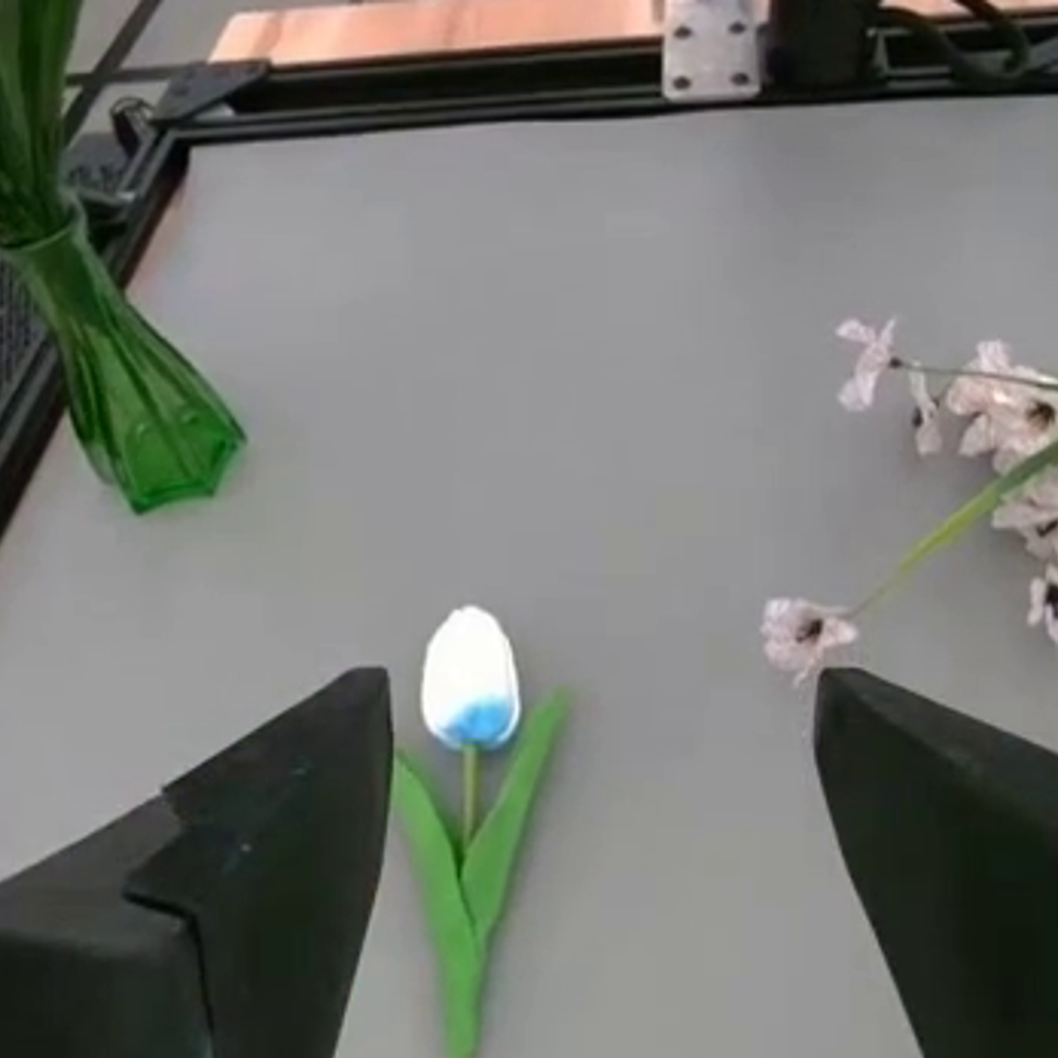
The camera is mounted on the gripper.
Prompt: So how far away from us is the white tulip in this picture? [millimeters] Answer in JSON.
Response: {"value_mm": 324}

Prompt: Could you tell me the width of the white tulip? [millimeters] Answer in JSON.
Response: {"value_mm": 33}

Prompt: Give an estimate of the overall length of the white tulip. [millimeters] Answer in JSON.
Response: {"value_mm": 49}

